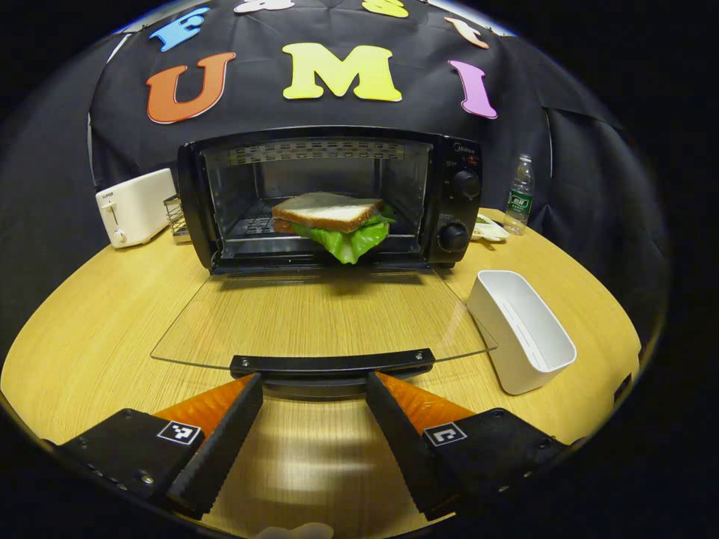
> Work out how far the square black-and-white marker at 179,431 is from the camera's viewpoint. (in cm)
5 centimetres.
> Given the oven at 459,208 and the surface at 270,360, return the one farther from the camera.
The oven at 459,208.
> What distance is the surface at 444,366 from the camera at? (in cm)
18 centimetres.
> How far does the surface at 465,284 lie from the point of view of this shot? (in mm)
289 millimetres.
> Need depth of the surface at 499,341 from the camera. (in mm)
169 millimetres.
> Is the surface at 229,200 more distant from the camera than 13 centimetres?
Yes.
